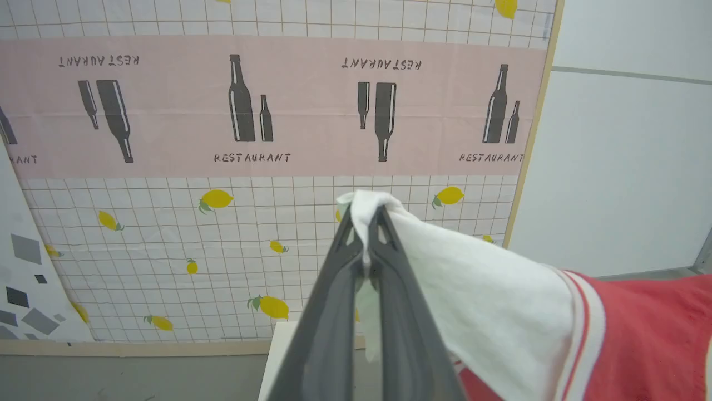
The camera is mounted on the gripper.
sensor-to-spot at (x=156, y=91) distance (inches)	20.5
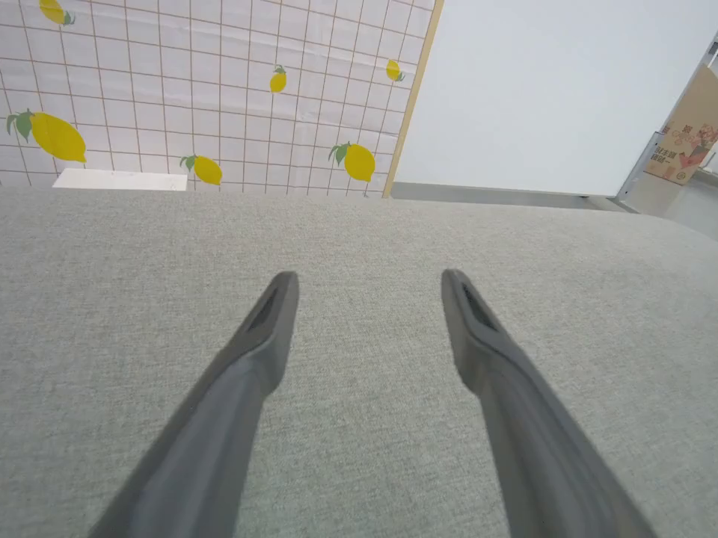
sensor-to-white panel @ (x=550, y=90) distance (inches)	39.4
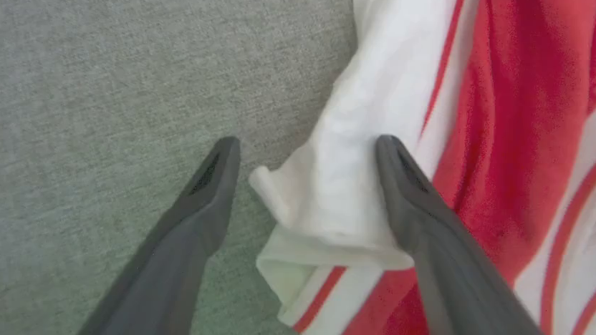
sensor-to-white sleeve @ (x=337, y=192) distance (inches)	4.0
